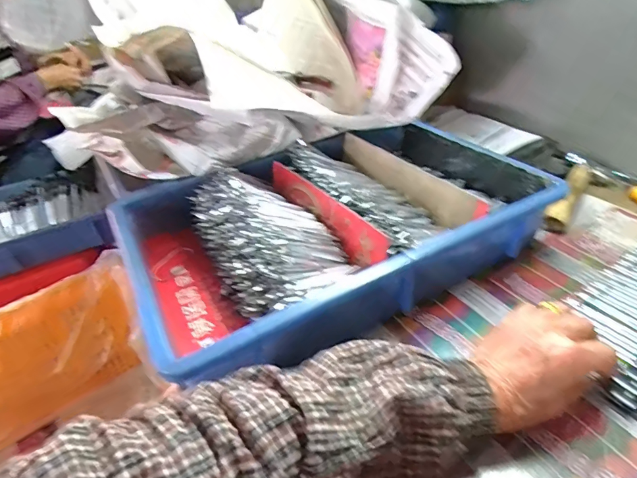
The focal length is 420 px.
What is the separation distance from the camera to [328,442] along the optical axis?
238 mm

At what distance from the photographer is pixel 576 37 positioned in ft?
2.067

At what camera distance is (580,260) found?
46.0 cm

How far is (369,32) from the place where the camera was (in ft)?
1.722

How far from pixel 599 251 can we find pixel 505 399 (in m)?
0.271

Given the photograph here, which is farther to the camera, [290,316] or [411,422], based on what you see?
[290,316]

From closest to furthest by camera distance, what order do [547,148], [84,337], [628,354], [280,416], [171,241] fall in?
[280,416]
[628,354]
[171,241]
[547,148]
[84,337]

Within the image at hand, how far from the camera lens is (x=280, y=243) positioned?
0.394 metres

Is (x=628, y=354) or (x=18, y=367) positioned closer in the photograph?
(x=628, y=354)

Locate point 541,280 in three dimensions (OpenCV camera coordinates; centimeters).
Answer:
(23.4, 4.4, 44.2)

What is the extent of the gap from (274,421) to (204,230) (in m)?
0.285

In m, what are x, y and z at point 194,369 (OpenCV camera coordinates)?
(-0.087, 0.091, 0.296)

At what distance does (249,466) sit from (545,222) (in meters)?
0.447

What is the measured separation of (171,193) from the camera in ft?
1.712

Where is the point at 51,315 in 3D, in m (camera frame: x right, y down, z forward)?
(-0.438, 0.126, 0.695)

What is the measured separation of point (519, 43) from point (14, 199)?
3.074 ft

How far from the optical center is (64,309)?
70.2 cm

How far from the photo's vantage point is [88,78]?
118.9 cm

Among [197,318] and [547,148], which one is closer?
[197,318]

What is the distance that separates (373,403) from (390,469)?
4.5 cm

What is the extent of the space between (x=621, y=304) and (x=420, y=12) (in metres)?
0.482

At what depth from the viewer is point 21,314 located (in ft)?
2.190

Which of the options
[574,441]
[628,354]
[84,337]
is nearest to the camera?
[574,441]
